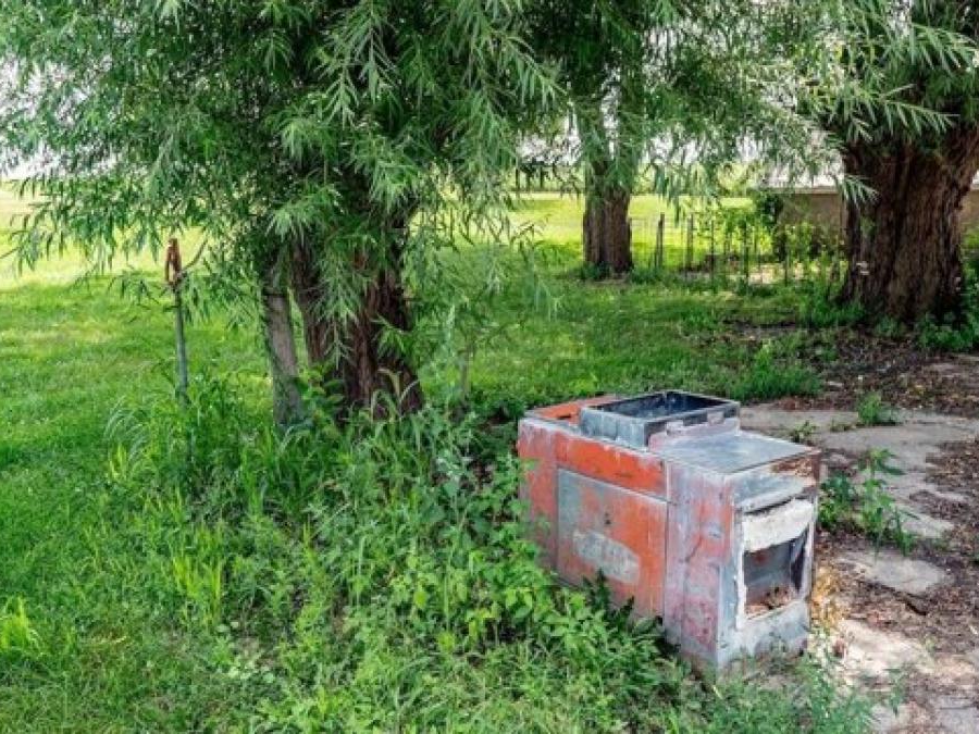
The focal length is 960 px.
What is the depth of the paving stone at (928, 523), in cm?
339.5
